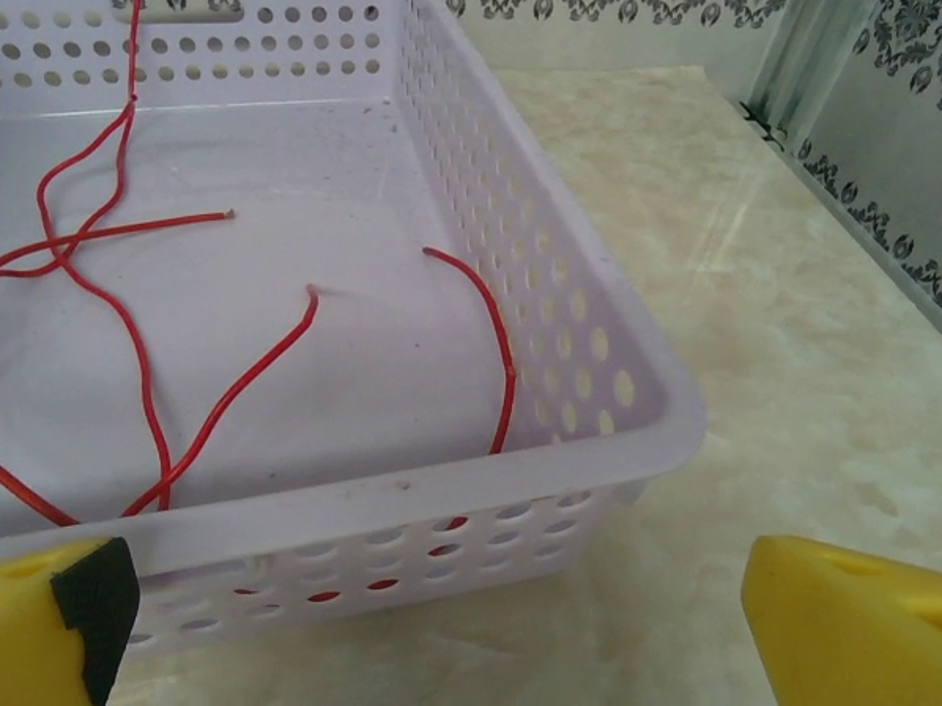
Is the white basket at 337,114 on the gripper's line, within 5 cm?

no

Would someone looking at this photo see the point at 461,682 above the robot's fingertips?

No.

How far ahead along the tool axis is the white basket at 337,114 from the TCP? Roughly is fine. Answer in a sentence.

The remaining forward travel before the fingers are even with the white basket at 337,114 is 13 in.

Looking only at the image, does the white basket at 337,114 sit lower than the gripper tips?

No.

